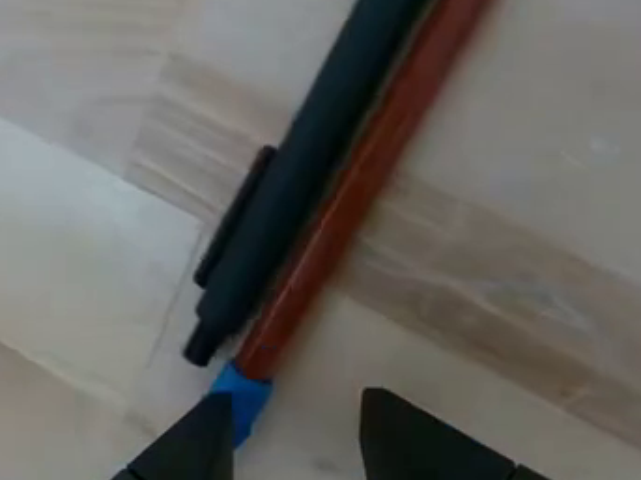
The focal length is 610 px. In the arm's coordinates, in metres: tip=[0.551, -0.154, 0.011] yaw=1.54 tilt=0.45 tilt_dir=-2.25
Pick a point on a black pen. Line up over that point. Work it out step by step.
Black pen: at (316, 148)
Where the gripper would land: (300, 401)
Offset right in the picture: about 0.006 m
Offset up in the picture: about 0.045 m
Picture right, in the arm's axes = (cos(yaw), sin(yaw)) = (cos(1.54), sin(1.54)) = (0.031, 1.000)
Picture up, in the arm's axes = (-sin(yaw), cos(yaw)) = (-1.000, 0.031)
Move = offset right * picture right + offset up * picture up = 0.006 * (0.031, 1.000) + 0.045 * (-1.000, 0.031) = (-0.045, 0.007) m
New position = tip + move = (0.551, -0.154) + (-0.045, 0.007) = (0.506, -0.147) m
Length of the move = sqrt((-0.045)^2 + 0.007^2) = 0.046 m
Lined up before moving (within 0.02 m)? 0.046 >= 0.02, so no
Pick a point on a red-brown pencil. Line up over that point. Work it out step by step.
Red-brown pencil: at (384, 167)
Where the gripper would land: (300, 401)
Offset right in the picture: about 0.016 m
Offset up in the picture: about 0.043 m
Picture right, in the arm's axes = (cos(yaw), sin(yaw)) = (cos(1.54), sin(1.54)) = (0.031, 1.000)
Picture up, in the arm's axes = (-sin(yaw), cos(yaw)) = (-1.000, 0.031)
Move = offset right * picture right + offset up * picture up = 0.016 * (0.031, 1.000) + 0.043 * (-1.000, 0.031) = (-0.043, 0.017) m
New position = tip + move = (0.551, -0.154) + (-0.043, 0.017) = (0.508, -0.137) m
Length of the move = sqrt((-0.043)^2 + 0.017^2) = 0.046 m
Lined up before moving (within 0.02 m)? 0.046 >= 0.02, so no
